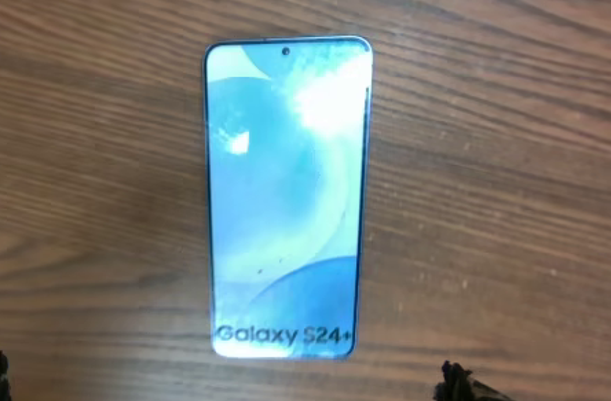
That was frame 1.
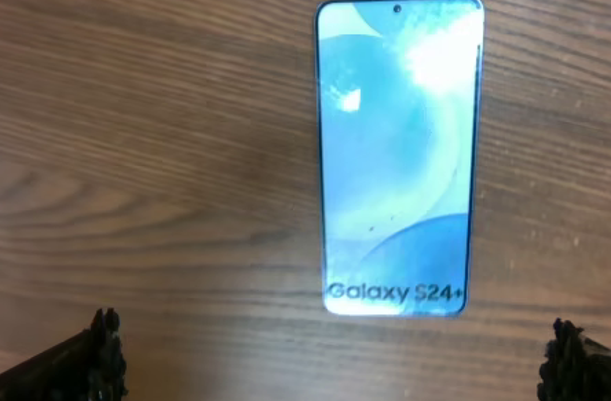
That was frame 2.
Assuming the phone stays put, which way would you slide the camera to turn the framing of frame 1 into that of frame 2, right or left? left
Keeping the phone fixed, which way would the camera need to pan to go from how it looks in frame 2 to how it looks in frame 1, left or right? right
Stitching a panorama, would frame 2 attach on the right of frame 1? no
